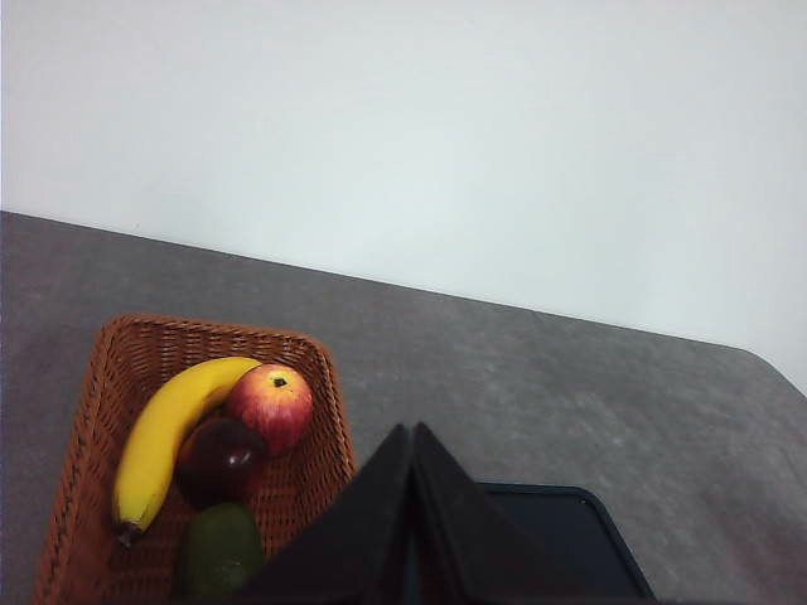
To tow the dark green avocado closer to the centre of the photo, which side of it should the rope be tied to, right or left?

Right.

To push the banana off the farther of the photo's left and right edges, which side of it do I poke, right or left?

Left.

To look directly at the dark green avocado, should a person facing the camera head-on turn left or right?

Right.

